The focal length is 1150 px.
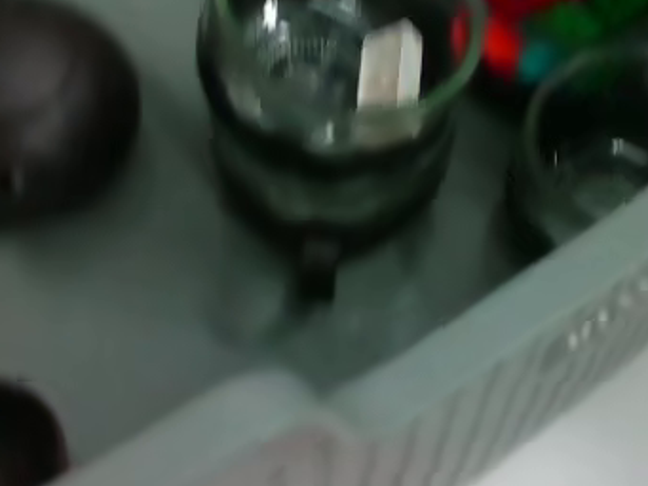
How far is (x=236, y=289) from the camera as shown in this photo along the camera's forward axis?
36.1cm

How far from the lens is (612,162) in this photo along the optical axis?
372 mm

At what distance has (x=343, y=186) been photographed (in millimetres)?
324

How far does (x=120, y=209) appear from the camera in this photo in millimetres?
373

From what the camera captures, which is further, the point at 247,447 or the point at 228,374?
the point at 228,374

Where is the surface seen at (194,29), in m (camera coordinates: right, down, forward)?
(-0.045, -0.075, 0.410)

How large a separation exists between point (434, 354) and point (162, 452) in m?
0.057

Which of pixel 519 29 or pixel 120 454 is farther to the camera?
pixel 519 29

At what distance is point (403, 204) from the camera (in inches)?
13.52

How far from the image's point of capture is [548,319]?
0.630 ft

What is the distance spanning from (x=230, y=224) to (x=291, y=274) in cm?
2.6

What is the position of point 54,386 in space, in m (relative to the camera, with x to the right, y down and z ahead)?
(-0.079, 0.042, 0.343)

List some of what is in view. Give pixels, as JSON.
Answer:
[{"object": "glass cup", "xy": [620, 154]}, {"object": "glass pitcher", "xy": [329, 59]}]

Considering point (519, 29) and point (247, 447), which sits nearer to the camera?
point (247, 447)

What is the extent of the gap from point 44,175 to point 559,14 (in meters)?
0.176

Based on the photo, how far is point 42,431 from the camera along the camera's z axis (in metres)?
0.311

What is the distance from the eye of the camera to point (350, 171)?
0.318 meters

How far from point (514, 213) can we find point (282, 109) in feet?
0.288
